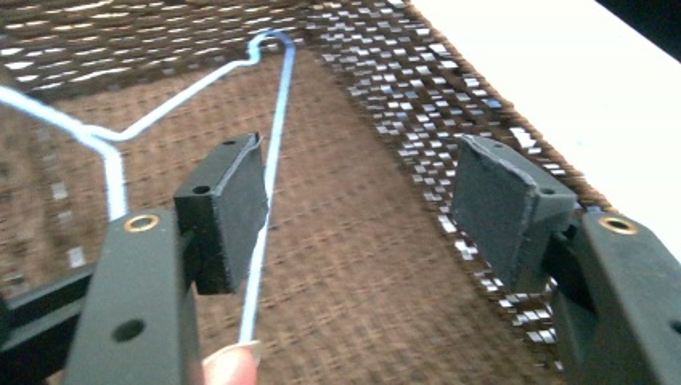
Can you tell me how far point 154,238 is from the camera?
0.069 m

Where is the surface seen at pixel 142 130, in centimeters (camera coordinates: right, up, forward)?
(-15.5, 4.8, 27.0)

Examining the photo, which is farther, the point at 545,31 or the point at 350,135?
the point at 545,31

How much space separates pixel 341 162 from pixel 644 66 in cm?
51.7

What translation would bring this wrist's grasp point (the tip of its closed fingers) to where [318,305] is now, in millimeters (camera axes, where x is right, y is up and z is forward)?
(-19, -78, 120)

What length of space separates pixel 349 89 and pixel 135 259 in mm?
294

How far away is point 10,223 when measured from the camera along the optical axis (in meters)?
0.166

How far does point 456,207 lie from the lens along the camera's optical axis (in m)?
0.113

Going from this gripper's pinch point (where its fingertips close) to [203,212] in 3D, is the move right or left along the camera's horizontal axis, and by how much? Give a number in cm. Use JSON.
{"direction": "left", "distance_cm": 3.5}

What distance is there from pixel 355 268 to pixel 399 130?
120mm

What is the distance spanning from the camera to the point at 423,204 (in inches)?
11.27

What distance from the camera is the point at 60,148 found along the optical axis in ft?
0.821

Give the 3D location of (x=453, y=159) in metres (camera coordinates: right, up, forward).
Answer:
(0.079, 0.023, 0.245)

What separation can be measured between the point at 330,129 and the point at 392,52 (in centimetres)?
8.5

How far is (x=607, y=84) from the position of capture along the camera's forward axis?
18.06 inches

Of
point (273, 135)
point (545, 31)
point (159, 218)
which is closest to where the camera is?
point (159, 218)

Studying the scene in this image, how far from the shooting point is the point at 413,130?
0.273 metres

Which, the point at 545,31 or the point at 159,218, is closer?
the point at 159,218

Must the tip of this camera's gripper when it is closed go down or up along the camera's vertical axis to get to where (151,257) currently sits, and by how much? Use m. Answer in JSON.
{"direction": "down", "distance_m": 0.017}

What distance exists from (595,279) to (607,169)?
38.7cm

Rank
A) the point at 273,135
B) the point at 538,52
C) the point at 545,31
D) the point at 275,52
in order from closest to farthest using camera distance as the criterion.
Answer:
the point at 273,135 < the point at 275,52 < the point at 538,52 < the point at 545,31

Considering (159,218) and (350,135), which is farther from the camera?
(350,135)

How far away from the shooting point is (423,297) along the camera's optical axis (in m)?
0.244

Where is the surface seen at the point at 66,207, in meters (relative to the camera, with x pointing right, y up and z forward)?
(-0.182, -0.010, 0.229)

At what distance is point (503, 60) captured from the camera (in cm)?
43.8

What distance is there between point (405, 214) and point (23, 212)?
237 mm

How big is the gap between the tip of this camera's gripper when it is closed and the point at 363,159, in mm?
196
